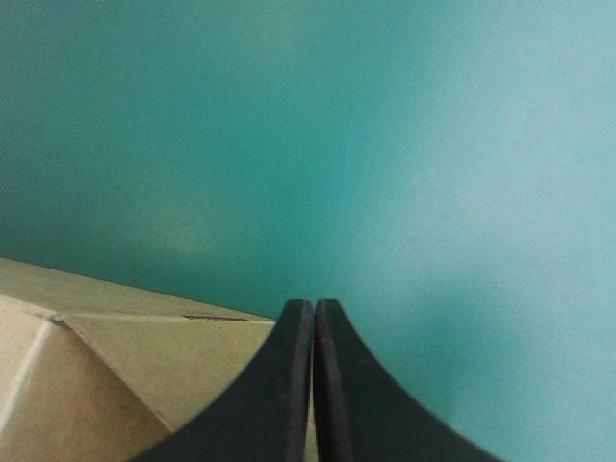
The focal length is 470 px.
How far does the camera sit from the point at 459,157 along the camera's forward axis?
276mm

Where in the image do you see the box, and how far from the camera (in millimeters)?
[115,356], 133 millimeters

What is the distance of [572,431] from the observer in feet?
0.787

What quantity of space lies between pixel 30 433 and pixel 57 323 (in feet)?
0.090

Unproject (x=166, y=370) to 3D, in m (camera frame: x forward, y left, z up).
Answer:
(0.146, 0.043, -0.049)

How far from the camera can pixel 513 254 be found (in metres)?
0.260

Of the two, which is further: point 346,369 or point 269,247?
point 269,247

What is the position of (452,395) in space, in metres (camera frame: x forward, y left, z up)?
(0.259, -0.079, -0.101)

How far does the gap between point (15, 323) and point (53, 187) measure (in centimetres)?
26.7

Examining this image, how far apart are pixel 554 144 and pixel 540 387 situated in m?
0.129

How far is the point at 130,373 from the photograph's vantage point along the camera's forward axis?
0.131 m

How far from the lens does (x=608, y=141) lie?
254 mm

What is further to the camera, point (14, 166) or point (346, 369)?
point (14, 166)

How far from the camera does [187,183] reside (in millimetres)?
330

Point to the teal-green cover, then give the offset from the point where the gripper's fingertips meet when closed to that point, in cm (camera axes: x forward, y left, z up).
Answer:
[386, 144], offset (16.9, -4.8, 7.1)

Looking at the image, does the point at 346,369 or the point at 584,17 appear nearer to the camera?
the point at 346,369

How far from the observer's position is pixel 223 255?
1.031ft

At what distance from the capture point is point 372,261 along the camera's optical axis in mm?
284

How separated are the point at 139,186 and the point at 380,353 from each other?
0.664ft
